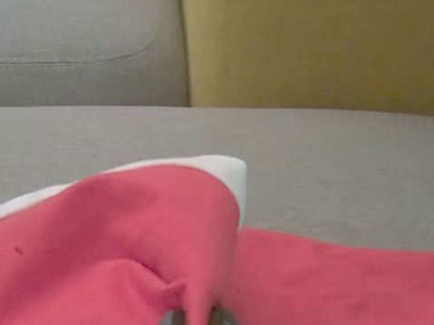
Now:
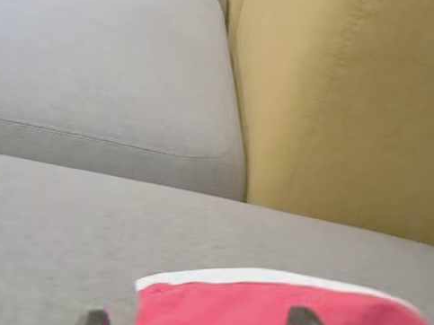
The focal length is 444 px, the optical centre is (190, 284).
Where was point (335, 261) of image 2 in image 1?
[264, 164]
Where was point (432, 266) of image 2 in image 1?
[393, 143]
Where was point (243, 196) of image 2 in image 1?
[184, 94]
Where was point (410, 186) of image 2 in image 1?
[366, 44]
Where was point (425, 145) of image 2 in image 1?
out of view
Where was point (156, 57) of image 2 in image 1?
out of view
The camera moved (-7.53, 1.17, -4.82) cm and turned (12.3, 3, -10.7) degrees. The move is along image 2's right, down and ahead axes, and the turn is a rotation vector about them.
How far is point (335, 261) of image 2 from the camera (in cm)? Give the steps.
Same point in image 1: (264, 164)
Lens distortion: small
Corrected for the turn = (264, 164) rotated by (-12.3, -3, 10.7) degrees = (250, 275)
Shift in x = 250 - 335 = -85 px
Pixels from centre = 250 - 190 = 60 px
Depth = (focal length * move right - pixels from centre * move ahead) / shift = (444 * (-7.53) - 60 * (-4.82)) / (-85) = (-3343.32 - (-289.2)) / (-85) = -3054.12 / (-85) = 35.9 cm
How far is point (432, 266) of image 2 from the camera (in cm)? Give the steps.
Same point in image 1: (393, 143)
Lens distortion: small
Corrected for the turn = (393, 143) rotated by (-12.3, -3, 10.7) degrees = (372, 279)
Shift in x = 372 - 432 = -60 px
Pixels from centre = 372 - 190 = 182 px
Depth = (focal length * move right - pixels from centre * move ahead) / shift = (444 * (-7.53) - 182 * (-4.82)) / (-60) = (-3343.32 - (-877.24)) / (-60) = -2466.08 / (-60) = 41.1 cm
